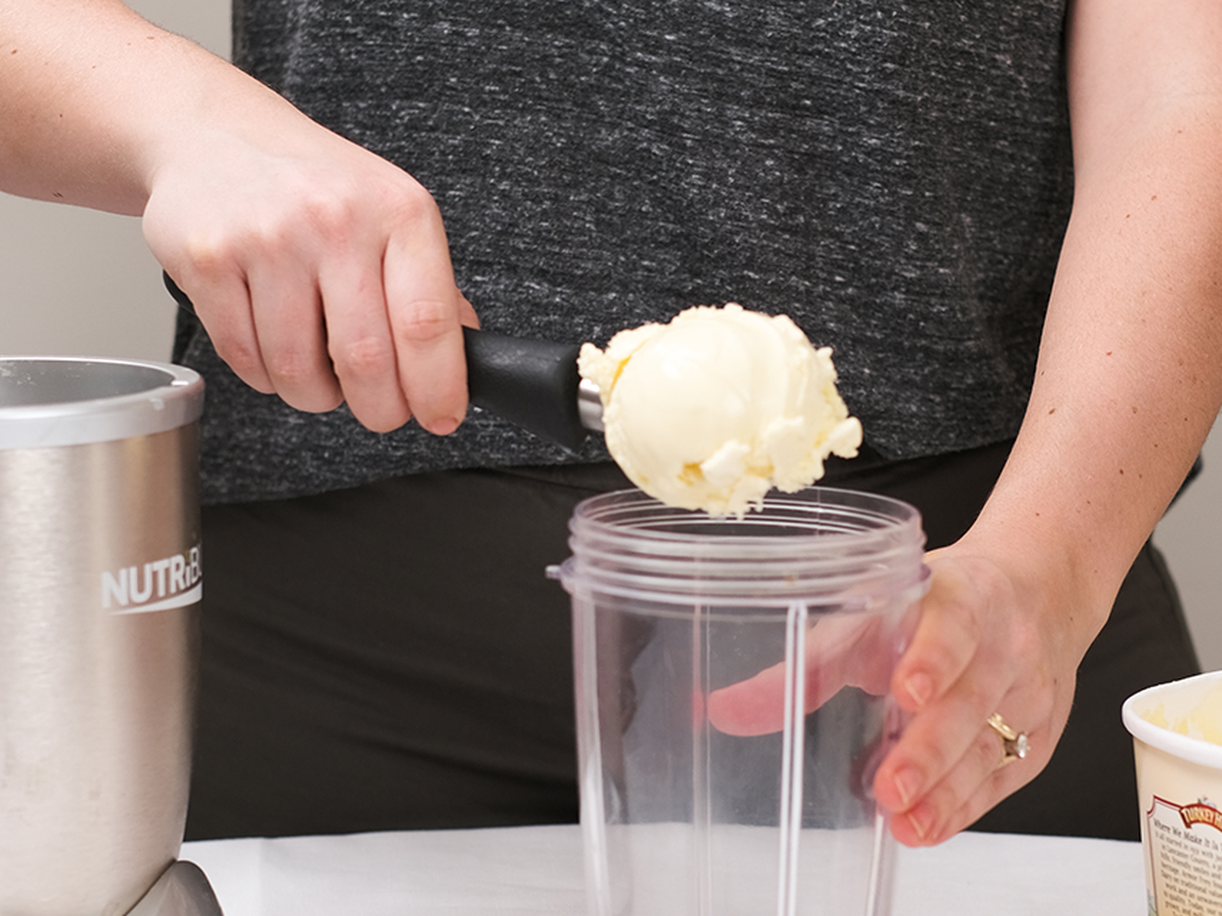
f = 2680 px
### I'm wondering whether the ice cream scoop at (674, 404) is less wide than 30 millimetres.
No.

### In actual size, not how it looks in the picture, is the black scoop handle or the ice cream scoop at (674, 404) bigger?
ice cream scoop

